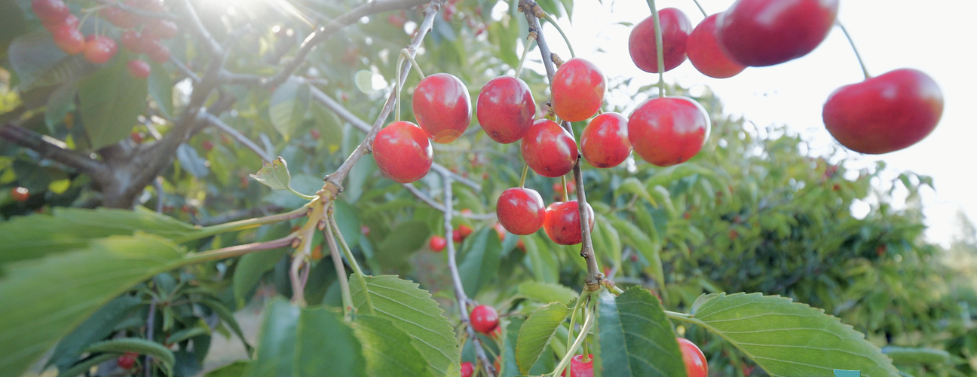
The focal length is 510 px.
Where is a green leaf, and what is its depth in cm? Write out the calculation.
Position in the image: (111, 103)
Edges: (99, 148), (122, 59)
Apparent span = √((122 − 99)² + (148 − 59)²) = 92 px
Real span ≈ 6.2 cm
Depth = focal length × real span ÷ apparent span = 510 × 6.2 ÷ 92 = 34.4 cm
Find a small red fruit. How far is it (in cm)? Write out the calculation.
Position in the image: (669, 130)
Edges: (628, 136), (709, 122)
Apparent span = √((709 − 628)² + (136 − 122)²) = 82 px
Real span ≈ 1.9 cm
Depth = focal length × real span ÷ apparent span = 510 × 1.9 ÷ 82 = 11.8 cm
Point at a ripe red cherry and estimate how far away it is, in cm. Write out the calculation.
Position in the image: (884, 111)
Edges: (825, 125), (941, 98)
Apparent span = √((941 − 825)² + (125 − 98)²) = 119 px
Real span ≈ 2.4 cm
Depth = focal length × real span ÷ apparent span = 510 × 2.4 ÷ 119 = 10.3 cm
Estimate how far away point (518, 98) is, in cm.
14.0
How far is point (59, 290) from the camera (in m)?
0.088
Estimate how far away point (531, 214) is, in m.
0.152
